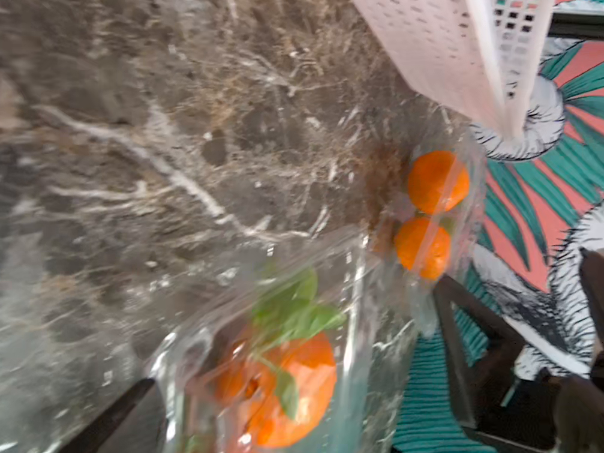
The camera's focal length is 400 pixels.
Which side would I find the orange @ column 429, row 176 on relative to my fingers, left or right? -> right
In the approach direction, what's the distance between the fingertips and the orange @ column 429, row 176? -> about 29.3 cm
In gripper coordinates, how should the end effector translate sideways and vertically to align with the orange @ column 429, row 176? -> right: 7.2 cm; down: 9.8 cm
